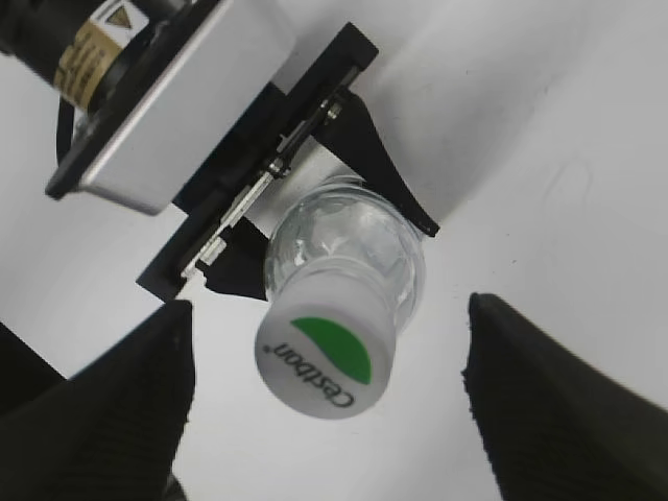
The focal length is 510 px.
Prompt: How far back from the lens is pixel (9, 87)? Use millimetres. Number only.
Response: 292

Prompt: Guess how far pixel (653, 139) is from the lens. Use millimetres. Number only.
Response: 261

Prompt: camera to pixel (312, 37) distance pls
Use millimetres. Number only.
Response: 270

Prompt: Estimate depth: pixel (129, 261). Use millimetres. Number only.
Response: 305

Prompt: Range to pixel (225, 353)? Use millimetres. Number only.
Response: 309

